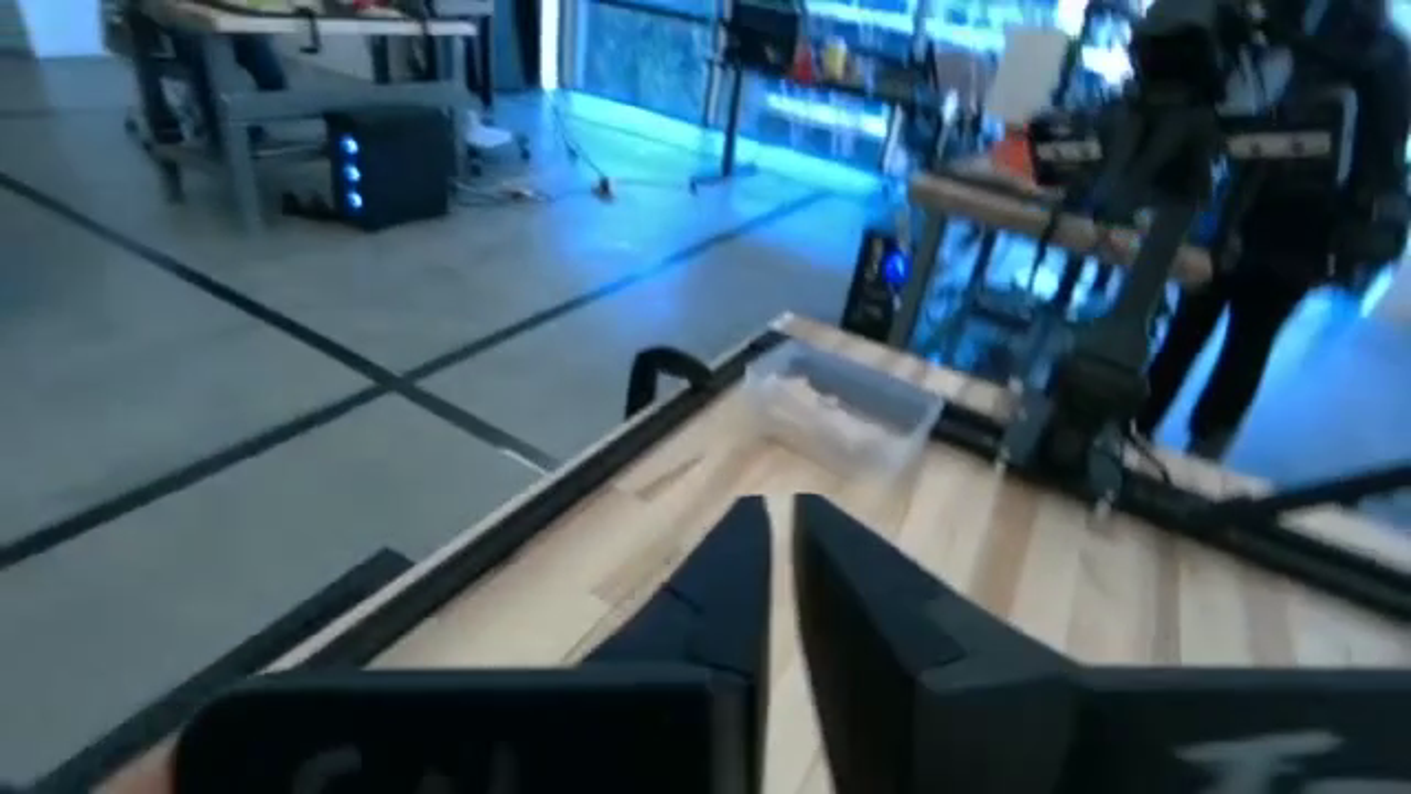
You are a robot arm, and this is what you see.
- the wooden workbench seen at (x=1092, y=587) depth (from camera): 63 cm
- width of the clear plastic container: 19 cm
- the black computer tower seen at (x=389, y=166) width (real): 54 cm
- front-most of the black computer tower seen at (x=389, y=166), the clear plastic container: the clear plastic container
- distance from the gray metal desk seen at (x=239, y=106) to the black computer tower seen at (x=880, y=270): 264 cm
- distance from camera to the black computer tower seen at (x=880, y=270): 282 cm
